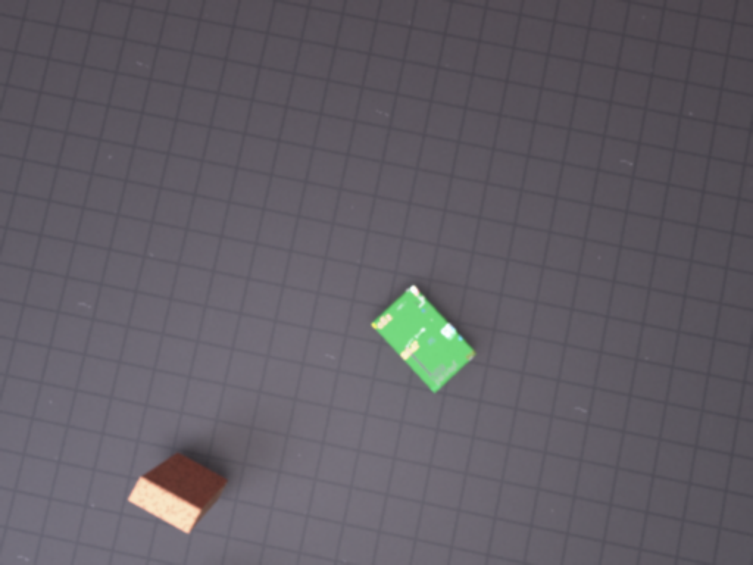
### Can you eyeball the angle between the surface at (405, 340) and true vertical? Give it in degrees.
90 degrees.

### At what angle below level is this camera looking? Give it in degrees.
86 degrees.

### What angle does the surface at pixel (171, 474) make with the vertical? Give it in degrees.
0 degrees.

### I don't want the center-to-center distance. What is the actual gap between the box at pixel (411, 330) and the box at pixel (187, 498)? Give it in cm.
14.6 cm.

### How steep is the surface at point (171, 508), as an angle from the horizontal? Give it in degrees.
0 degrees.

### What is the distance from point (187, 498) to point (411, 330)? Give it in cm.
17.2 cm.

